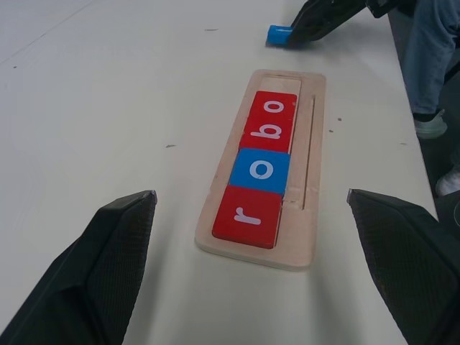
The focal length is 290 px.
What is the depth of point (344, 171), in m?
0.183
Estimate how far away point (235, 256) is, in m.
0.148
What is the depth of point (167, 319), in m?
0.134
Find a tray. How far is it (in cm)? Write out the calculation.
Position in the image: (310, 154)
Edge pixels: (220, 161), (319, 173)
Apparent span = sqrt((319 - 220)^2 + (173 - 161)^2) = 100 px
Physical span: about 6.5 cm
Distance from the camera = focal length * physical span / apparent span = 290 * 6.5 / 100 = 18.9 cm
